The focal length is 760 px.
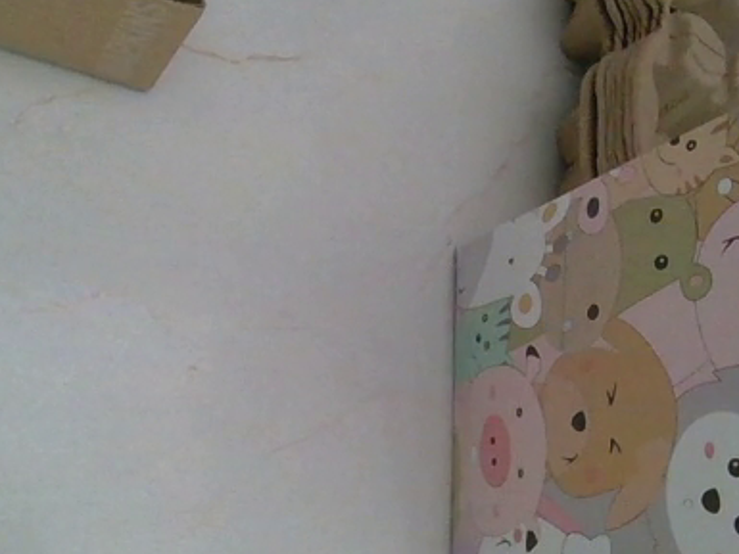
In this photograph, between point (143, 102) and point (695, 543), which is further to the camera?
point (143, 102)

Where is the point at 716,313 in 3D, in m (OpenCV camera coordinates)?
(0.107, 0.011, 0.231)

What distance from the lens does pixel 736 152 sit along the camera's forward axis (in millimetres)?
240

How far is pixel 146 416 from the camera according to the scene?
26.3 cm

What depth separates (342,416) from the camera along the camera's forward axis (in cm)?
30.7

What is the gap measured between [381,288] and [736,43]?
0.847 feet

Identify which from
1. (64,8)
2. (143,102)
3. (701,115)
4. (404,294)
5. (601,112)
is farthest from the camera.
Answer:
(701,115)

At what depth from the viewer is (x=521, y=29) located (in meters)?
0.44

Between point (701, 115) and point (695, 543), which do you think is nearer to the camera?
point (695, 543)

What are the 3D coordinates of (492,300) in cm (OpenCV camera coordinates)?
(5.3, 1.0, 32.7)

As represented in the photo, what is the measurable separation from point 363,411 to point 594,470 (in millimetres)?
99

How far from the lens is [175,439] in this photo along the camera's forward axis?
10.47 inches

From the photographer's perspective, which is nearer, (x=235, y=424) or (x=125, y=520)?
(x=125, y=520)

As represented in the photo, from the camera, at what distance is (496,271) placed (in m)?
0.33

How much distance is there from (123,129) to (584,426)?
0.20m

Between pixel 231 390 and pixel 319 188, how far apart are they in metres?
0.10

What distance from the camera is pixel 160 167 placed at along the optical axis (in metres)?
0.29

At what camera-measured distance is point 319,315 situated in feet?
1.03

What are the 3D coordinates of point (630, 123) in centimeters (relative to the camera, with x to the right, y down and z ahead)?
(12.1, -7.0, 35.3)

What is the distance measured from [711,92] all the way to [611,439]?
234 millimetres

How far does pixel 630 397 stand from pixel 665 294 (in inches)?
1.43

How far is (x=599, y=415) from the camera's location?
0.26m

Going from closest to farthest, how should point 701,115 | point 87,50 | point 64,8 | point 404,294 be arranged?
point 64,8 < point 87,50 < point 404,294 < point 701,115
